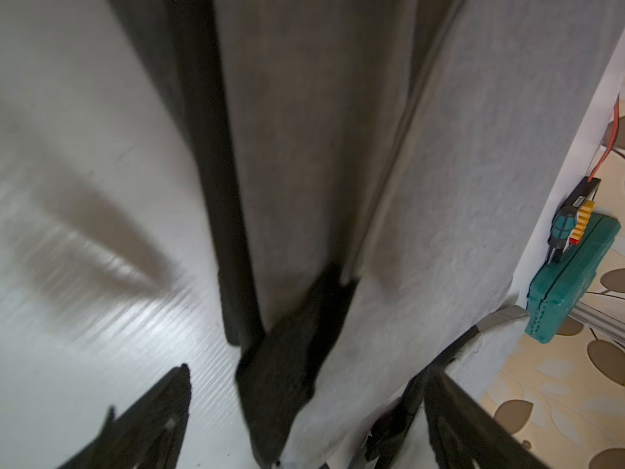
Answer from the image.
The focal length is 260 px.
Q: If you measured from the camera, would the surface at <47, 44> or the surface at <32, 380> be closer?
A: The surface at <47, 44>
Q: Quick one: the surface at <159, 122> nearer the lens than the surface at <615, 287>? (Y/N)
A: Y
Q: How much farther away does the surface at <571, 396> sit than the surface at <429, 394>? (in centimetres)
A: 57.5cm
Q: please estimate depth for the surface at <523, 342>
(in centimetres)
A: 76.0cm
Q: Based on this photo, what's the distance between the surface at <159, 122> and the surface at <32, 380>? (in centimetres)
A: 9.5cm
